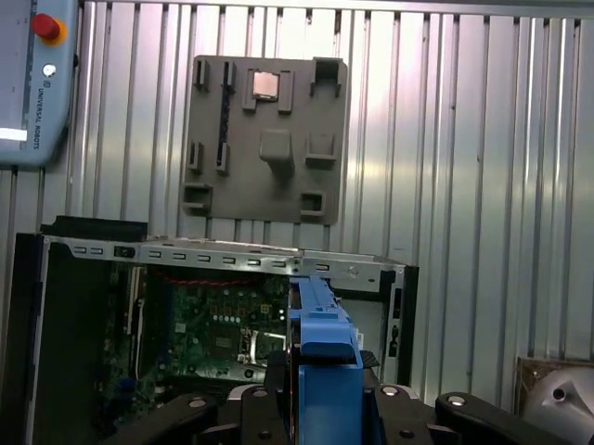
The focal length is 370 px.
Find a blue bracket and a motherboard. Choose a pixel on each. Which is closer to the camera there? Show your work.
Blue bracket: pixel (330, 368), depth ≈ 12.2 cm
Motherboard: pixel (187, 333), depth ≈ 47.9 cm
Comparison: 12.2 < 47.9
Closer to the camera: blue bracket
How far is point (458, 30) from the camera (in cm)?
49.8
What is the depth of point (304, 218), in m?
0.488
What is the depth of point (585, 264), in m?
0.484
